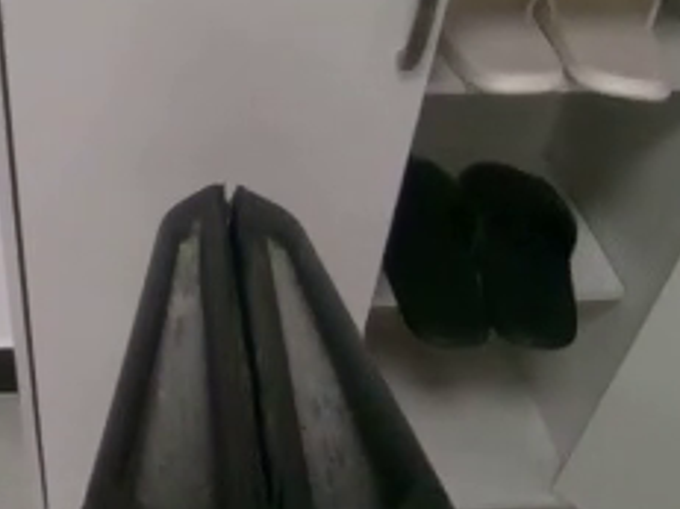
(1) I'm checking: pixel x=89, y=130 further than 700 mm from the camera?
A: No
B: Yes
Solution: A
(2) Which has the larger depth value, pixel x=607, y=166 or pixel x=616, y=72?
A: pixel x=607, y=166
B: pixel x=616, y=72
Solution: A
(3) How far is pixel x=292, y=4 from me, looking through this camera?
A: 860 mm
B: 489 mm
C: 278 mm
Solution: B
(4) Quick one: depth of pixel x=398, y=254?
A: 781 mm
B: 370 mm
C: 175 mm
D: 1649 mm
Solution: A
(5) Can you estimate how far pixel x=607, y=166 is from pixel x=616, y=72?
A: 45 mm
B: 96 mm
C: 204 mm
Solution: C
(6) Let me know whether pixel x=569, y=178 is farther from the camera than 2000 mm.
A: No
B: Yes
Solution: A
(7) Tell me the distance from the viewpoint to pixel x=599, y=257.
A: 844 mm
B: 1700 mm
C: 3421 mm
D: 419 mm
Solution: A
